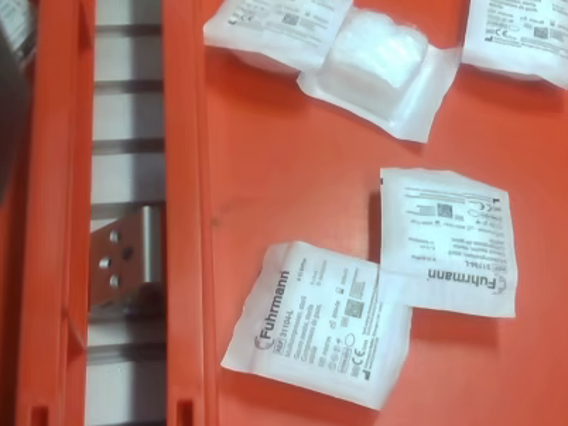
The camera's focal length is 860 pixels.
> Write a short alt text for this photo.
Small white packets with printed labels lie scattered in a bright red-orange bin.
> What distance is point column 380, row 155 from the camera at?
49.3 cm
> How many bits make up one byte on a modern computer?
Eight bits
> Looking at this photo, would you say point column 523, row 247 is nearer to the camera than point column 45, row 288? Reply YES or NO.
NO
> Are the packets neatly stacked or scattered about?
They are scattered loosely across the bottom of the bin.
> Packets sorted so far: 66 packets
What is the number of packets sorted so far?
66 packets
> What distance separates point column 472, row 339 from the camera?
45.0 cm
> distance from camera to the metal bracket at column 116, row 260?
43.0 cm
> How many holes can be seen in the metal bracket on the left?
Three holes
